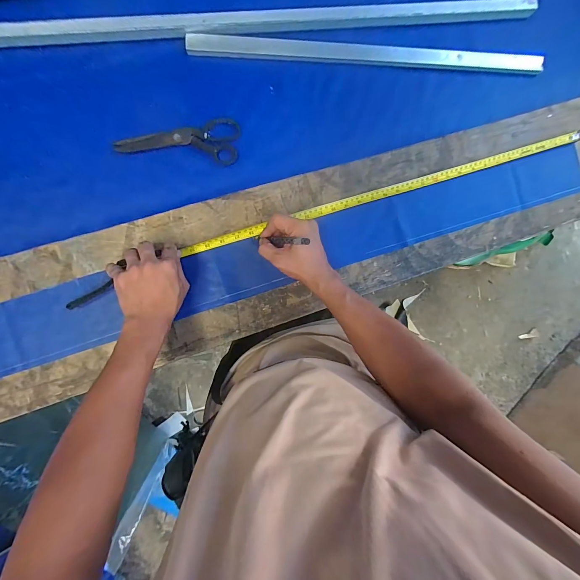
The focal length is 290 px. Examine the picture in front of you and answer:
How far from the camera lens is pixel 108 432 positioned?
29.2 centimetres

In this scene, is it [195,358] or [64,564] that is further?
[195,358]

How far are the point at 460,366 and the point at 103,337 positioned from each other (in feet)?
5.125

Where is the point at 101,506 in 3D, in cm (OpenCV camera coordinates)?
(-16.9, 19.4, 26.1)

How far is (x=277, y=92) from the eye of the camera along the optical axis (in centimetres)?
50.6

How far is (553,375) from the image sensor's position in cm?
142.9

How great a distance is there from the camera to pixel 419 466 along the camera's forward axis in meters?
0.252

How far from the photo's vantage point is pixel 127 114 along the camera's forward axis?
19.00 inches

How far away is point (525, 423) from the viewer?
1.454 m

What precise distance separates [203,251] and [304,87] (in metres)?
0.337

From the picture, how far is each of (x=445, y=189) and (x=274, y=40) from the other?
0.400 m

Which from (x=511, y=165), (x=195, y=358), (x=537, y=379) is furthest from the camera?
(x=537, y=379)

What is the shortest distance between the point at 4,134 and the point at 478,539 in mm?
716

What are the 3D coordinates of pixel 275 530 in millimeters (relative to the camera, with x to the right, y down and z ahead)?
(-10, 167, 202)

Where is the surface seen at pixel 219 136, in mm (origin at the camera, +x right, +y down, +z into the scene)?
(-118, -255, 484)

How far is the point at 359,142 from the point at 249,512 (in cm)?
55.3

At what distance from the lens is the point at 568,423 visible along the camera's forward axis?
127.4cm

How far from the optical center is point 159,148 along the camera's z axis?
19.06 inches

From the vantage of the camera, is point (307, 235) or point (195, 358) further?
point (195, 358)

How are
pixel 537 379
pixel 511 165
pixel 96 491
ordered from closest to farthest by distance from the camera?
pixel 96 491
pixel 511 165
pixel 537 379

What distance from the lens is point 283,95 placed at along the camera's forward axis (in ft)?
1.664

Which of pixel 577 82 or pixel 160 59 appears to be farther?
pixel 577 82

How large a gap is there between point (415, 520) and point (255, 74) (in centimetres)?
62.2
